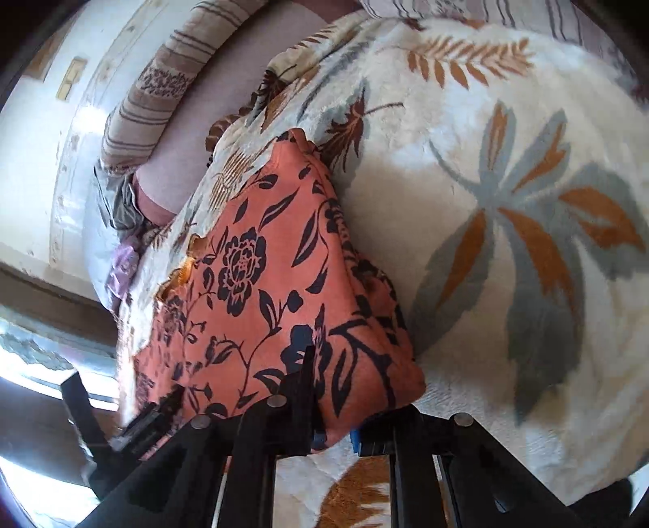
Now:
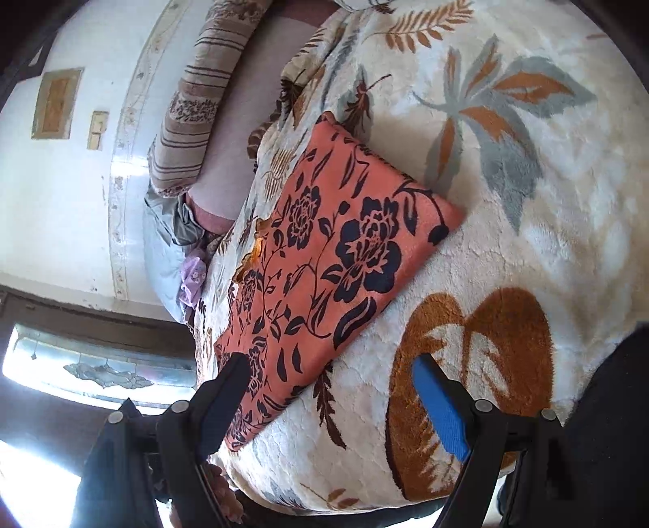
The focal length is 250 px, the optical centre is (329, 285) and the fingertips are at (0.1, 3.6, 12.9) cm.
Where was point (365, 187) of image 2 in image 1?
[326, 286]
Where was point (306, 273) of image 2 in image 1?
[234, 357]
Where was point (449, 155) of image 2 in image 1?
[467, 271]
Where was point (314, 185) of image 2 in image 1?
[261, 233]
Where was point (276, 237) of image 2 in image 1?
[205, 276]
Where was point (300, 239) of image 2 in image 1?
[233, 300]
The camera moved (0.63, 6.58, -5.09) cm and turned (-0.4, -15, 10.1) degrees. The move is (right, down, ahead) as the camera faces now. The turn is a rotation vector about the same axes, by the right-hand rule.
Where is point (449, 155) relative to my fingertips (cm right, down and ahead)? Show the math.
Same point in image 1: (467, 271)
Lens distortion: too large to triangulate
Depth by eye ≈ 13.3 cm
Right of the camera ≈ 7.8 cm
Down from the camera ≈ -8.5 cm
From the fingertips = (right, down, depth) − fingertips = (7.8, -8.5, 13.3) − (0.1, 3.6, 12.9) = (7.7, -12.1, 0.4) cm
If I closed now, would that point be between the fingertips? no
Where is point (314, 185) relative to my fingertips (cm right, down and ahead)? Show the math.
Same point in image 1: (261, 233)
Lens distortion: too large to triangulate
Depth by eye ≈ 24.2 cm
Right of the camera ≈ -1.6 cm
Down from the camera ≈ -10.3 cm
From the fingertips = (right, down, depth) − fingertips = (-1.6, -10.3, 24.2) − (0.1, 3.6, 12.9) = (-1.7, -13.9, 11.3) cm
If I closed now, would that point be between the fingertips? no
